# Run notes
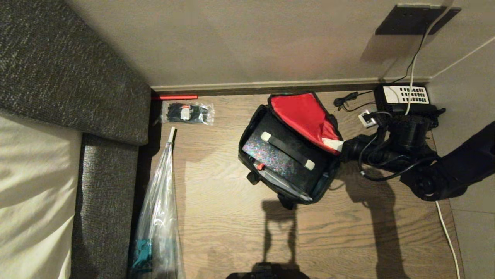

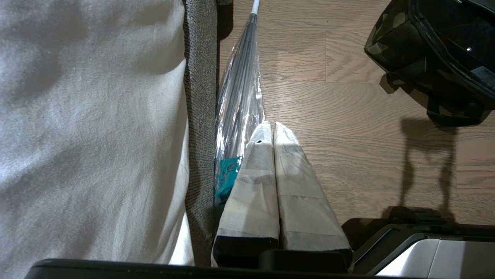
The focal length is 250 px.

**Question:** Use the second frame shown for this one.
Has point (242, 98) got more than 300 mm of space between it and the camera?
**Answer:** yes

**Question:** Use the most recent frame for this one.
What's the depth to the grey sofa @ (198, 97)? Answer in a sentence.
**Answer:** Relative to the camera, the grey sofa @ (198, 97) sits at a depth of 348 mm.

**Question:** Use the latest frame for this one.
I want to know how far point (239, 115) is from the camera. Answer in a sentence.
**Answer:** Point (239, 115) lies at roughly 579 mm from the camera.

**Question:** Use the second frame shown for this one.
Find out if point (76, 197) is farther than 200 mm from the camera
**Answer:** no

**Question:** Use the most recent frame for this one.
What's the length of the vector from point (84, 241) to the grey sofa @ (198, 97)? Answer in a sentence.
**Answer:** The actual distance between point (84, 241) and the grey sofa @ (198, 97) is close to 254 mm.

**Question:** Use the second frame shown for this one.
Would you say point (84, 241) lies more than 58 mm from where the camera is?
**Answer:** yes

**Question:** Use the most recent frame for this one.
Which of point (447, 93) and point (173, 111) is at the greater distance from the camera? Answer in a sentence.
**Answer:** Ranking point (447, 93) and point (173, 111) by depth, the farther comes out as point (447, 93).

